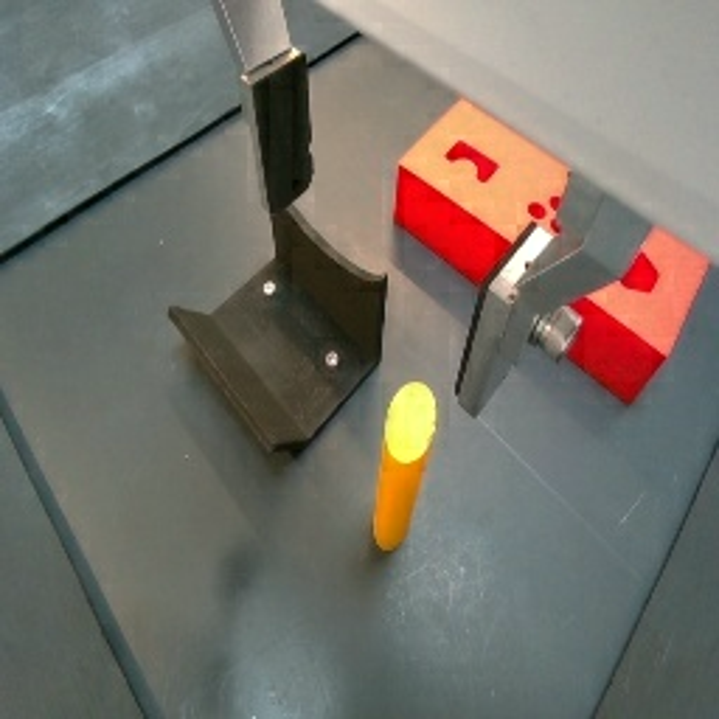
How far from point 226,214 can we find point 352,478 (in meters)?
0.23

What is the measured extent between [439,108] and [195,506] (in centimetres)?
40.6

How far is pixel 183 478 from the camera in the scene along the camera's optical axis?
0.30m

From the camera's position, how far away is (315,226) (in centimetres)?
41.0

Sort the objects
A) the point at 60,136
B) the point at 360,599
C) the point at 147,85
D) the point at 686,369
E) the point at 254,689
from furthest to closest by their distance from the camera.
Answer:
the point at 147,85 > the point at 60,136 > the point at 686,369 > the point at 360,599 > the point at 254,689

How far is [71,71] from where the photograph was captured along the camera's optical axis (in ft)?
1.33

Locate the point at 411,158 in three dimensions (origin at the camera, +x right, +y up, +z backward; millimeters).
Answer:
(51, 129, -375)

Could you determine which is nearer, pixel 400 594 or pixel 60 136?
pixel 400 594

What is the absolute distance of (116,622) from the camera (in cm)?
26.2

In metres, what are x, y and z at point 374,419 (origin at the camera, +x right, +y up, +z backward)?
(0.017, -0.033, -0.322)

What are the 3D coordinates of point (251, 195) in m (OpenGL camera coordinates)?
(-0.098, 0.121, -0.428)

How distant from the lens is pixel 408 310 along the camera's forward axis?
36.7 cm

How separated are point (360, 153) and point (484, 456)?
0.27 metres

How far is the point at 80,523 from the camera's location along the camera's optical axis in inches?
11.32

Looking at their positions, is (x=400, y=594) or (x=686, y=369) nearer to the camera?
(x=400, y=594)

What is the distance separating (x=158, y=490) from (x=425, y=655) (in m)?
0.19

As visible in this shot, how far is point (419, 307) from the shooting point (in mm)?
368

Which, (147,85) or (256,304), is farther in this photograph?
(147,85)

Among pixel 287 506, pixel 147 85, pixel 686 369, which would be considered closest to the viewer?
pixel 287 506

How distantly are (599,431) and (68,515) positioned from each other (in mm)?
374

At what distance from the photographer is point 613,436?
0.32 m

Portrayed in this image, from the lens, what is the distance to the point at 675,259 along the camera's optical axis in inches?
12.79

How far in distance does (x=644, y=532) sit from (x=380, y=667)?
0.19 metres
